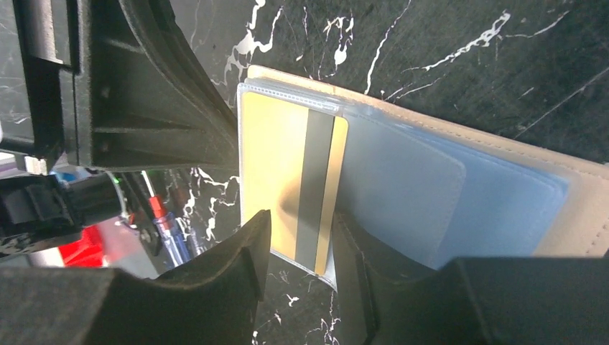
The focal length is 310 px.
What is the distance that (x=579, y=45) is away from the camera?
0.079 metres

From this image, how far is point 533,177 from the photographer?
89mm

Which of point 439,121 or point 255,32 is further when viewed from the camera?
point 255,32

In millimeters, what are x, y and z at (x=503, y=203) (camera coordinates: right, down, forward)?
(62, 9, 96)

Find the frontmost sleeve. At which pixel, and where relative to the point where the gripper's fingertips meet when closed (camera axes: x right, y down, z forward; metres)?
(402, 195), offset (0.045, -0.010, -0.030)

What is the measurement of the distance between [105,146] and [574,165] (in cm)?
18.1

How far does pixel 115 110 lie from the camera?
139mm

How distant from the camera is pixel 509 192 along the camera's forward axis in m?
0.094

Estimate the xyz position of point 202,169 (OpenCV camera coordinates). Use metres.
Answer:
(-0.083, -0.005, 0.252)

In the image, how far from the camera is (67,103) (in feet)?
0.390

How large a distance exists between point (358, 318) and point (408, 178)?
5.6 centimetres

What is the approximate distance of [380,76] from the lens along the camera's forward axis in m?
0.119

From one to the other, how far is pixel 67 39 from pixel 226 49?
88 millimetres

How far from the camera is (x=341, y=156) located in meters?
0.130

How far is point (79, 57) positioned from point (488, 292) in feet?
0.456

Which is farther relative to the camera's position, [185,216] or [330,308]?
[185,216]

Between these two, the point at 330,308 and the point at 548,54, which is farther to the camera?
the point at 330,308

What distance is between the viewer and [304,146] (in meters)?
0.139
